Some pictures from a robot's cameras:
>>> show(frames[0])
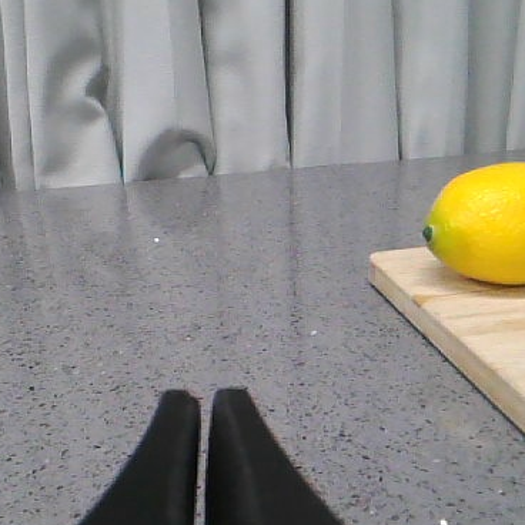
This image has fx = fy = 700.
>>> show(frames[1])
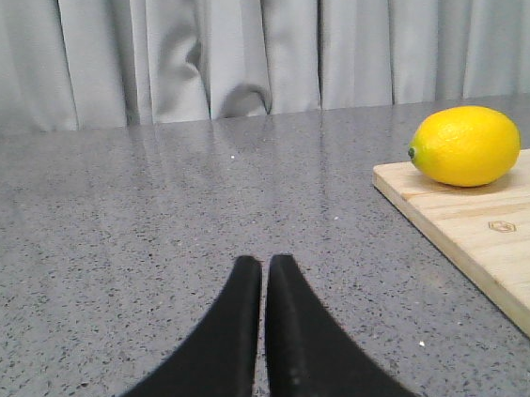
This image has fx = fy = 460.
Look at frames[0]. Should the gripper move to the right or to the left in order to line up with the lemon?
right
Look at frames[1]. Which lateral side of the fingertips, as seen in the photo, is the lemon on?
right
